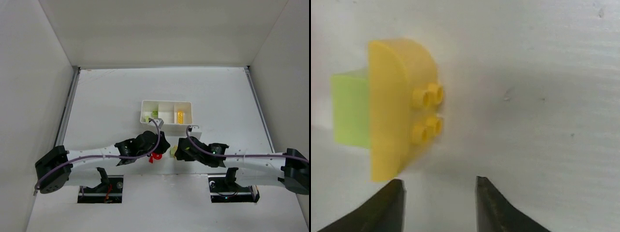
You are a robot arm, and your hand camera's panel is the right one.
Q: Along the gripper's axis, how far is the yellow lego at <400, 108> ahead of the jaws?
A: Approximately 2.0 centimeters
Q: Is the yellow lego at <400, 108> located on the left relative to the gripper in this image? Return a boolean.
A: True
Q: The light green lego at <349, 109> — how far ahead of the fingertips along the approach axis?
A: Approximately 2.8 centimeters
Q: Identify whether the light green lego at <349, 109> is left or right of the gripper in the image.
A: Left
